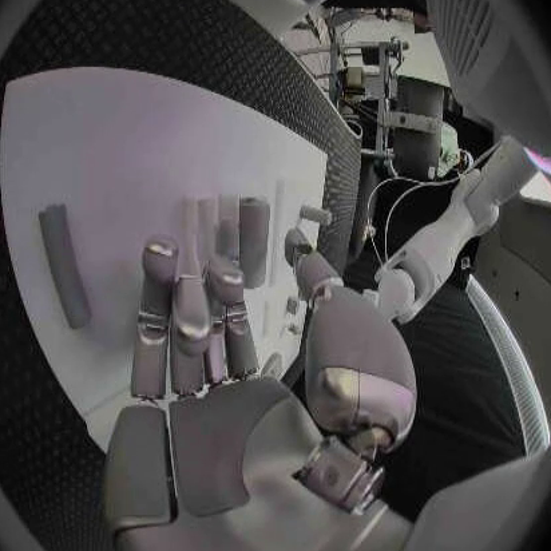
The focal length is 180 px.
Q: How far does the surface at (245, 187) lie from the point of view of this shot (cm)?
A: 15.6
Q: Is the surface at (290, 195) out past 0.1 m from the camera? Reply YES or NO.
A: YES
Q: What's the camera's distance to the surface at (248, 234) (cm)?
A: 13.9
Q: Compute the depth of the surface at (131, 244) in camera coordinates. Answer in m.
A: 0.086
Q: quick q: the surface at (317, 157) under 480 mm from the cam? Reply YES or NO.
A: YES
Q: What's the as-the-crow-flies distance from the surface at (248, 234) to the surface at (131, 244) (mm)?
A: 85
